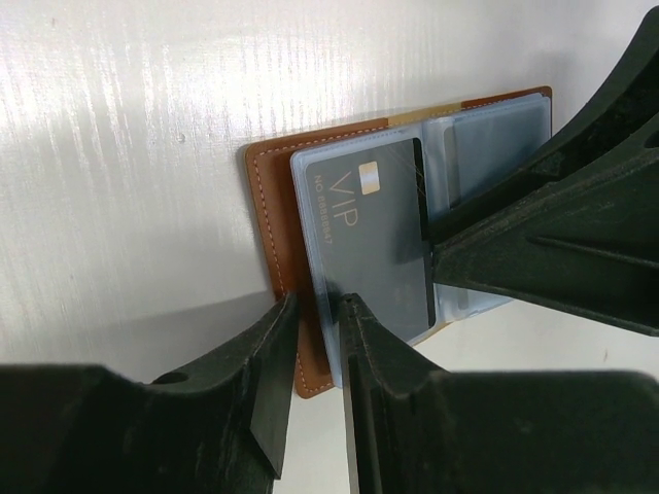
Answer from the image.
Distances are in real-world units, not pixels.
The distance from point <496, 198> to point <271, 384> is 11.6 cm.
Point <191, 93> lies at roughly 12.4 cm from the camera.
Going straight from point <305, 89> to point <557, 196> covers 9.3 cm.
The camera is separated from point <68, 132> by 11.1 cm.
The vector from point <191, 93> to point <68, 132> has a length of 3.6 cm.
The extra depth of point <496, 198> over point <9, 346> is 5.0 cm.
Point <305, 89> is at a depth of 14.2 cm.
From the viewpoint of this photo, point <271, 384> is 10.6 cm away.
